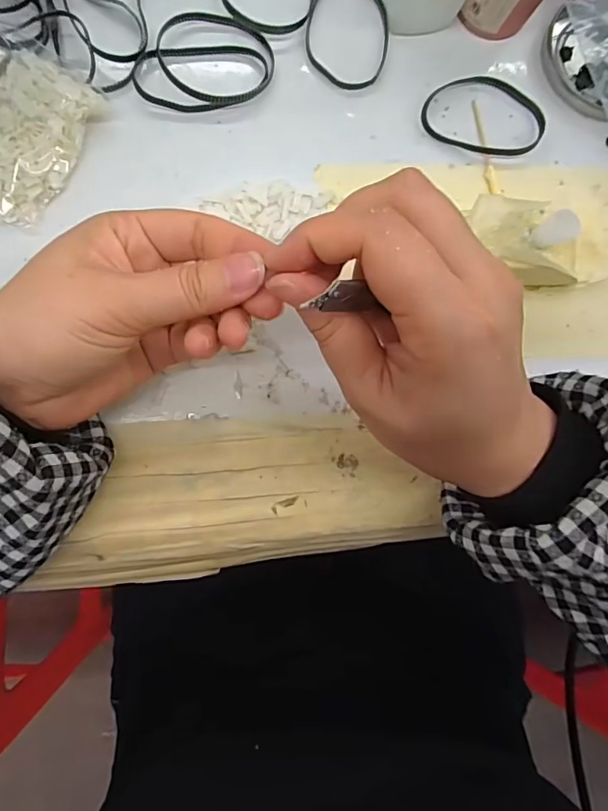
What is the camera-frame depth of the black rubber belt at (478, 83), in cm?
27.1
